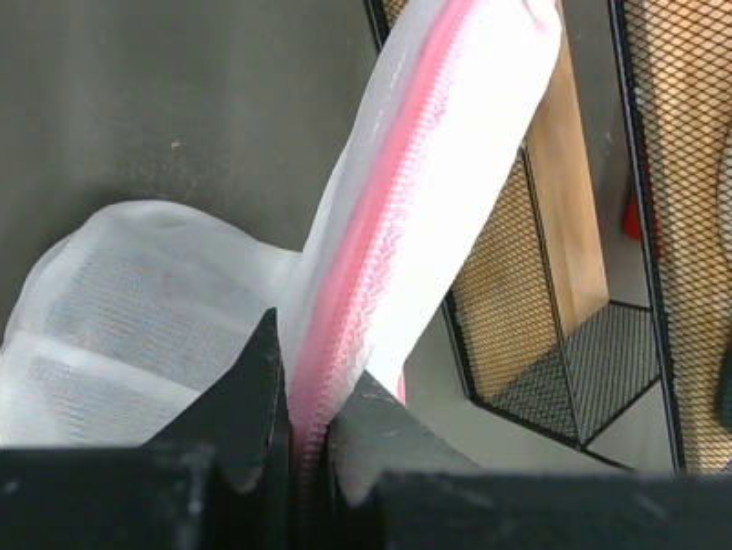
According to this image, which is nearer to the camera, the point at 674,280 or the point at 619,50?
the point at 619,50

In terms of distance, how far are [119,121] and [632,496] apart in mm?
329

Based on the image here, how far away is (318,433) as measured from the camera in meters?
0.09

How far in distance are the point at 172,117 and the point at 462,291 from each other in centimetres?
22.7

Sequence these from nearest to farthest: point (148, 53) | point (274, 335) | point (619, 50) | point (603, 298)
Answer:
point (274, 335)
point (619, 50)
point (148, 53)
point (603, 298)

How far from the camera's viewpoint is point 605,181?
58.2 cm

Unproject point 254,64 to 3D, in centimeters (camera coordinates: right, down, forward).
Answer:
(-5.9, -11.1, 36.7)

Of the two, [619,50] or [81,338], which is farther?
[619,50]

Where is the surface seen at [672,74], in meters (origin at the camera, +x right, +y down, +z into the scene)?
(0.130, -0.086, 0.311)

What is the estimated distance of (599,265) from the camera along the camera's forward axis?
0.57m

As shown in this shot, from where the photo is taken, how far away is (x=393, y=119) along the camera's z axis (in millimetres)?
98

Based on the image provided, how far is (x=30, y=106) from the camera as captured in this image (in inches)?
11.77

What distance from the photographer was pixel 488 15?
10.6 centimetres

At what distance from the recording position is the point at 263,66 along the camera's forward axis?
371mm

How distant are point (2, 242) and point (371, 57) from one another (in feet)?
0.76

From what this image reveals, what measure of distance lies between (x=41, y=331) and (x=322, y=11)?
0.745 ft

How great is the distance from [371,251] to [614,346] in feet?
1.55

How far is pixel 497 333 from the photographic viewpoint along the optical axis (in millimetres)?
475

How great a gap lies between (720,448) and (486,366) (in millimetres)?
153

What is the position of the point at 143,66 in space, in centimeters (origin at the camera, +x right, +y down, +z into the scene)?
(-10.7, -10.0, 32.9)

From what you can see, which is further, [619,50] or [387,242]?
[619,50]

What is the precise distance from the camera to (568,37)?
0.53m

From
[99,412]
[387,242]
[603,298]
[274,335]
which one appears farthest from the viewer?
[603,298]
